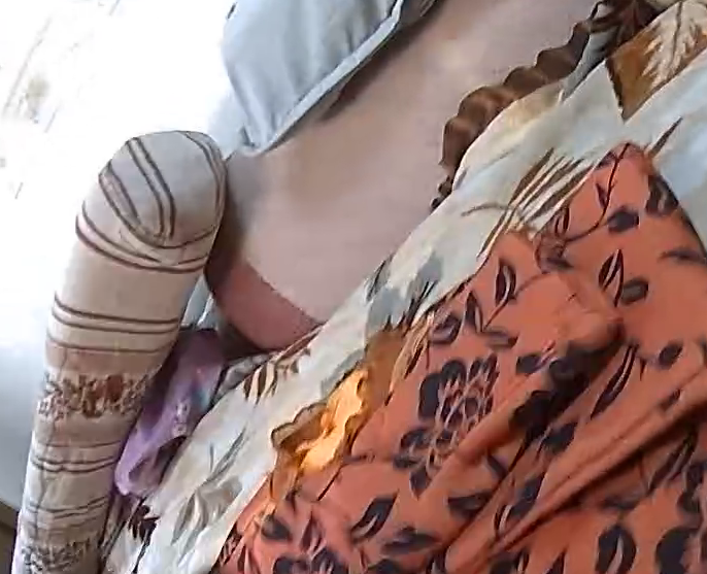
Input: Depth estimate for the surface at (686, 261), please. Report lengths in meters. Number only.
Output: 0.227
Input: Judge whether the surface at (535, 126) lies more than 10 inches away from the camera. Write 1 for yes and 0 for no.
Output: 1
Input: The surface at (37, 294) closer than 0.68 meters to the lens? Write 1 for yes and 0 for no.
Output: 0
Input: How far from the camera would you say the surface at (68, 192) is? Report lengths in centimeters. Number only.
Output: 98.2
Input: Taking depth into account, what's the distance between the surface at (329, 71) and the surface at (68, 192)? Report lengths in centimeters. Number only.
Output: 63.4
